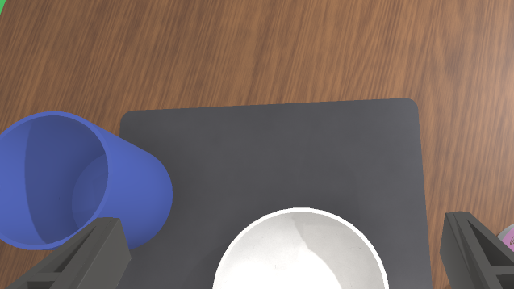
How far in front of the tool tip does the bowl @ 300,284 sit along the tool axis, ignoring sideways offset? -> 18.3 cm.
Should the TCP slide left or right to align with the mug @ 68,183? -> Left.
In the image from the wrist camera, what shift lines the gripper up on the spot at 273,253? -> 2.7 cm left and 18.2 cm down.
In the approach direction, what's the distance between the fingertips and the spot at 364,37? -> 32.9 cm.
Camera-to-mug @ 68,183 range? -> 39.5 cm.
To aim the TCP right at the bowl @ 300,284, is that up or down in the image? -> Down.
